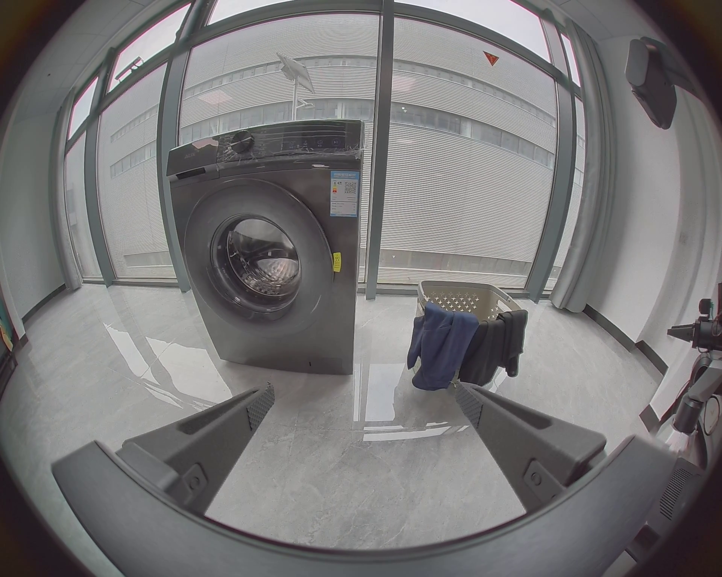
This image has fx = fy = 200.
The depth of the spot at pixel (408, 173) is 109.3 centimeters.
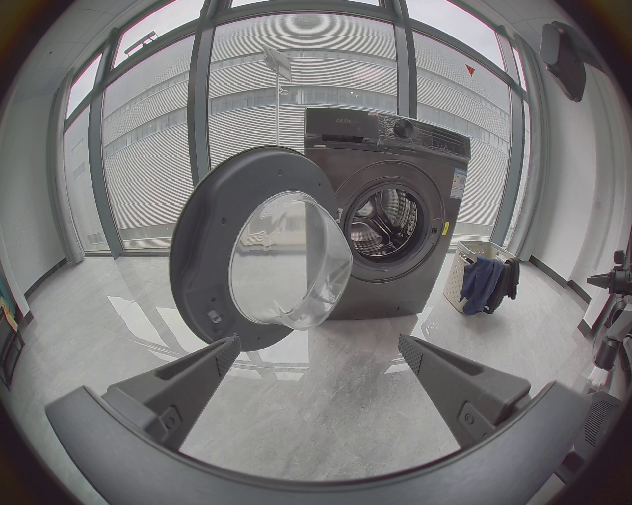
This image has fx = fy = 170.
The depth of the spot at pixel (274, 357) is 60.3 centimeters.
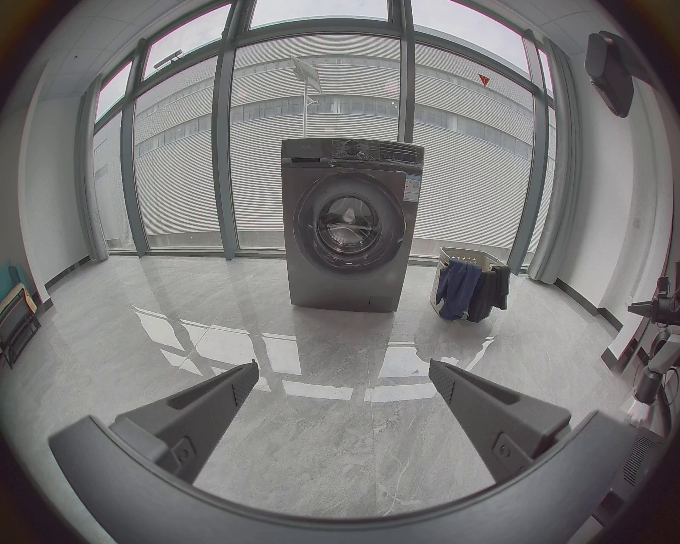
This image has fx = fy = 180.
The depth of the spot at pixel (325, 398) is 56.1 centimeters.
